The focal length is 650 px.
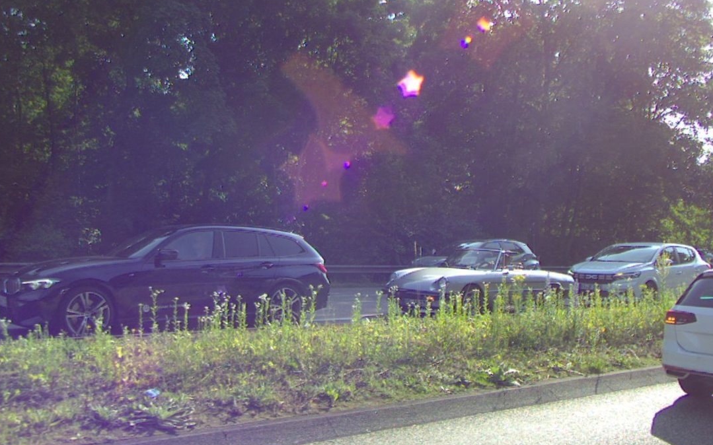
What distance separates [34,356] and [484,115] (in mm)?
28862

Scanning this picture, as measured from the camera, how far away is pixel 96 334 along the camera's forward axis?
6345 mm

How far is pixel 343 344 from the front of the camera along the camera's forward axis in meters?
7.20

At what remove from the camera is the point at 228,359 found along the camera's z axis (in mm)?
6379

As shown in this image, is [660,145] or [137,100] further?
[660,145]

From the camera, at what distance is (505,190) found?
3732 cm

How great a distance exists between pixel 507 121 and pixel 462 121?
12.8 feet

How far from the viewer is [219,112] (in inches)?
849

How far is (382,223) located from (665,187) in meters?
21.1

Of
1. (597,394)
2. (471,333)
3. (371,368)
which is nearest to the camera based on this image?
(371,368)

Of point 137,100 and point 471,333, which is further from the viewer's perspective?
point 137,100

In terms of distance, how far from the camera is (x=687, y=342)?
6495 millimetres

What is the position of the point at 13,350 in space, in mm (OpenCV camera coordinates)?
(-3060, 1096, 5414)

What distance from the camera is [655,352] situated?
21.7ft

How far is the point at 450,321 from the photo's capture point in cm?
833

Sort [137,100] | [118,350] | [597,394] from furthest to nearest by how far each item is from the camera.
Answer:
1. [137,100]
2. [597,394]
3. [118,350]

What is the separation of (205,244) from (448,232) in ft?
74.3

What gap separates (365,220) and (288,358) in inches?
858

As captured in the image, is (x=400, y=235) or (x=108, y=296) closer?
(x=108, y=296)

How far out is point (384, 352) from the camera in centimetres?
740

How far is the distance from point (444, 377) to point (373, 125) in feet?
69.3

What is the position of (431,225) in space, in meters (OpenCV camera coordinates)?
(3.33, 0.15, 30.85)

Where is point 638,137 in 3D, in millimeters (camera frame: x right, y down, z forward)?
(12804, -3705, 32528)
